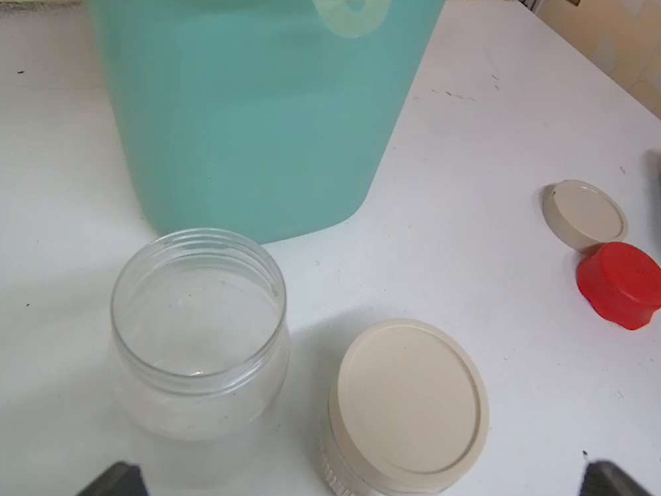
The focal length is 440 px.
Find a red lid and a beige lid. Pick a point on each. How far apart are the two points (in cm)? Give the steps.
Red lid: pixel (623, 286), depth ≈ 36.7 cm
Beige lid: pixel (407, 398), depth ≈ 21.9 cm
Difference in the image plane ≈ 19.8 cm
Depth difference = 36.7 - 21.9 = 14.8 cm
Distance = √(difference in the image plane² + depth difference²) = √(19.8² + 14.8²) = 24.7 cm
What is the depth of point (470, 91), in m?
0.56
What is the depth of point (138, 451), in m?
0.24
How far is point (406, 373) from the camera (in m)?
0.23
